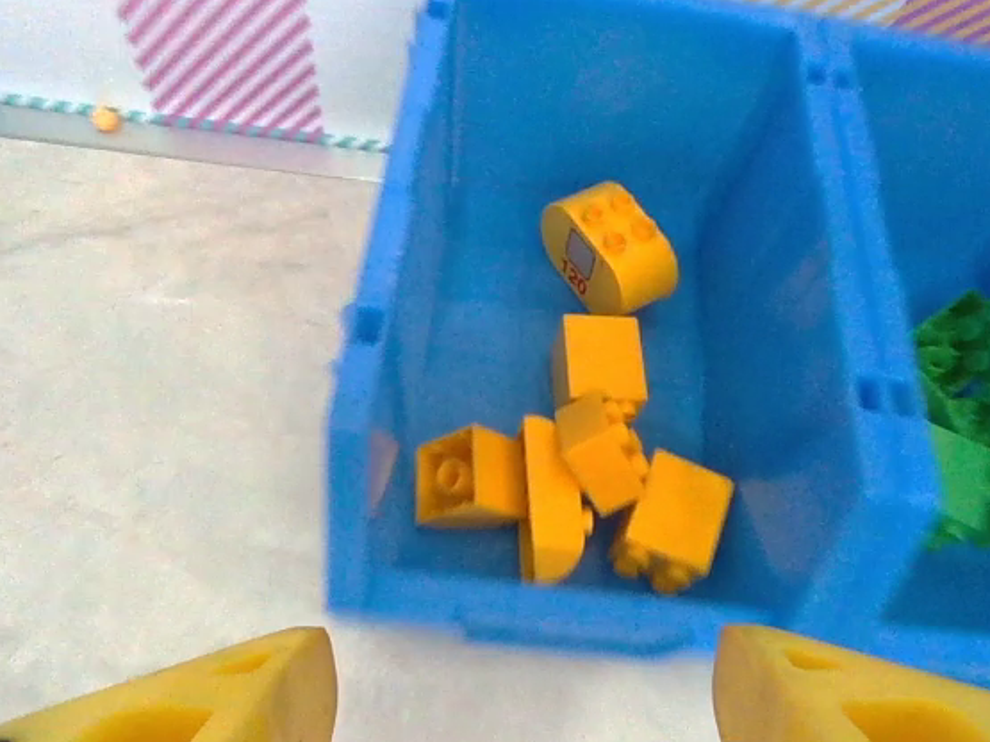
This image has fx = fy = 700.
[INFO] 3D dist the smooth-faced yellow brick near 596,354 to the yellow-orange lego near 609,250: 49 mm
